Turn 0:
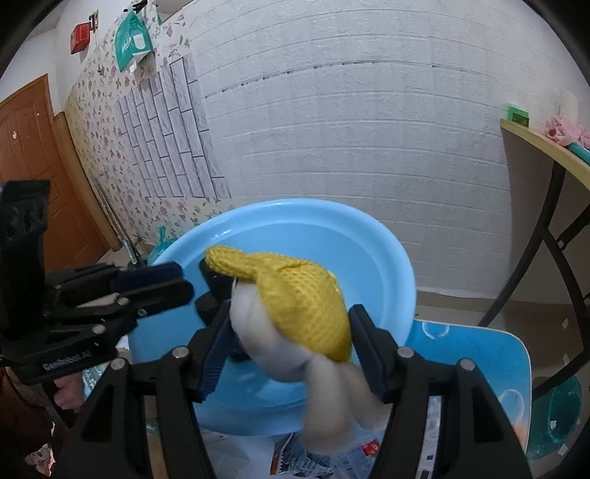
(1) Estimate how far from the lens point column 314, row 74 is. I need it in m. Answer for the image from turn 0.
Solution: approximately 0.454 metres
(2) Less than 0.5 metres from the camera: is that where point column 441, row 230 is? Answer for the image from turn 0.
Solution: no
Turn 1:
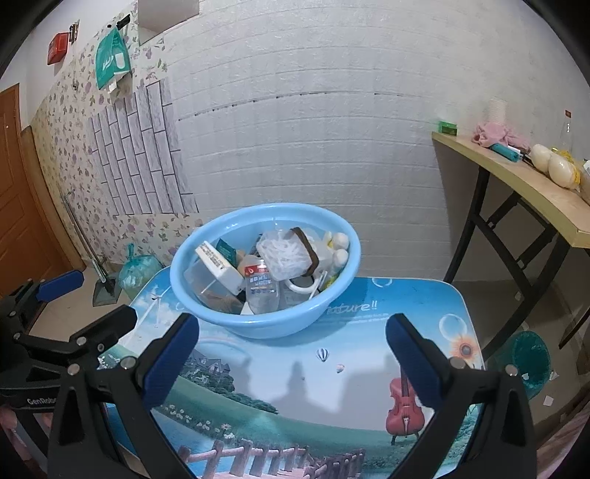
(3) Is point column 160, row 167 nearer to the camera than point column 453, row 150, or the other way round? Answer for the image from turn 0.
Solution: point column 453, row 150
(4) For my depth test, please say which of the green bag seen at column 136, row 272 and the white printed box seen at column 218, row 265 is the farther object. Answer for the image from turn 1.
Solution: the green bag
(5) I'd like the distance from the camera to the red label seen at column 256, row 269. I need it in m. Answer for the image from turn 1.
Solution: approximately 0.254 metres
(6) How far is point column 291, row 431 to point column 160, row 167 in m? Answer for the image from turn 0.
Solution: approximately 1.111 metres
